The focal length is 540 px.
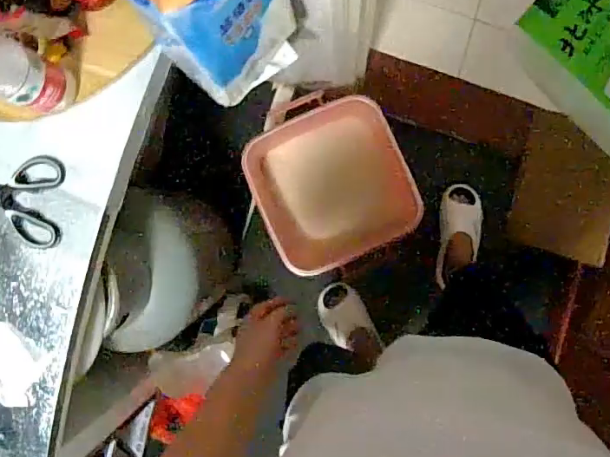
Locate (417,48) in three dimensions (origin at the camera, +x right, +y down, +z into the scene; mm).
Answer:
(316, -506, 1426)

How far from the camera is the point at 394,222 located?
1197mm

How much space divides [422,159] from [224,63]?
0.961m

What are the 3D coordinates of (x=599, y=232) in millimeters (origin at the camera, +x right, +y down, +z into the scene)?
(725, 32, 1183)

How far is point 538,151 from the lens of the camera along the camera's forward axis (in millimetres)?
1279

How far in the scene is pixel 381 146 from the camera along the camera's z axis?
114.6cm

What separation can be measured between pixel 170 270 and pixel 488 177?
2.859ft

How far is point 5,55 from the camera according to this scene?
47.7cm

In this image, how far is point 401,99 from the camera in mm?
1479

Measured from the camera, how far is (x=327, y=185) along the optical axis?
3.981 feet

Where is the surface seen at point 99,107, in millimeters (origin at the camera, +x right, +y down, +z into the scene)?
(-266, -147, 635)

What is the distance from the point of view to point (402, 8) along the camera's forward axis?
146.9 centimetres

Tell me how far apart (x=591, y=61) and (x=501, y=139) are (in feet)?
2.385

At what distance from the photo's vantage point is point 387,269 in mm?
1407

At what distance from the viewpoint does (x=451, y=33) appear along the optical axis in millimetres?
1388
